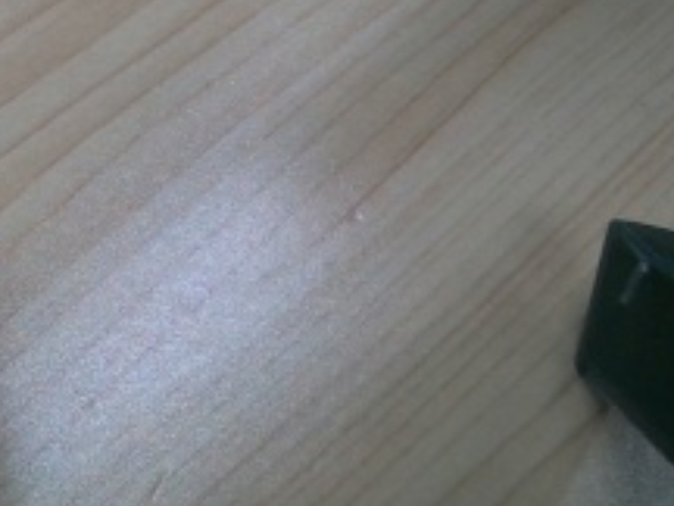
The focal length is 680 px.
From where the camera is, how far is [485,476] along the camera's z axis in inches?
3.83

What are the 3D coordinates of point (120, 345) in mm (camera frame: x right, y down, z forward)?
(-31, 13, 94)

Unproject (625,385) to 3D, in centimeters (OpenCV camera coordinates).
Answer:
(3.4, 1.6, 8.7)

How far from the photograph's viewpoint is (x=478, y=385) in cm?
10.2

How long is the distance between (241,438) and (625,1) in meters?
0.108

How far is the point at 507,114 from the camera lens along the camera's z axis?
0.122 m

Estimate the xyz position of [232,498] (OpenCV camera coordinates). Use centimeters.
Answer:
(-1.4, 3.3, 9.0)

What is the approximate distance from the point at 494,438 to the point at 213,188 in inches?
2.18

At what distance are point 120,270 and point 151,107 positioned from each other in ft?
0.097

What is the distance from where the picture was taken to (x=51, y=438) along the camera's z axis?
88 mm

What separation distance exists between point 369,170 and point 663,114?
5.3cm

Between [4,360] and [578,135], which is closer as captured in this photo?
[4,360]

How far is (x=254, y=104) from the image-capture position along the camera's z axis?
11.5cm

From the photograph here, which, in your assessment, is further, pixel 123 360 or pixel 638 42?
pixel 638 42

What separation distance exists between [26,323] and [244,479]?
39mm

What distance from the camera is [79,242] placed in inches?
3.92

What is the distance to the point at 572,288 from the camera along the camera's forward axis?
4.37 inches

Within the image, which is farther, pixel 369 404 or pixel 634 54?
pixel 634 54

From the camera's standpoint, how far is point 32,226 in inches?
3.90

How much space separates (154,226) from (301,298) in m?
0.025

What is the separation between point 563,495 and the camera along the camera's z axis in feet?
0.322
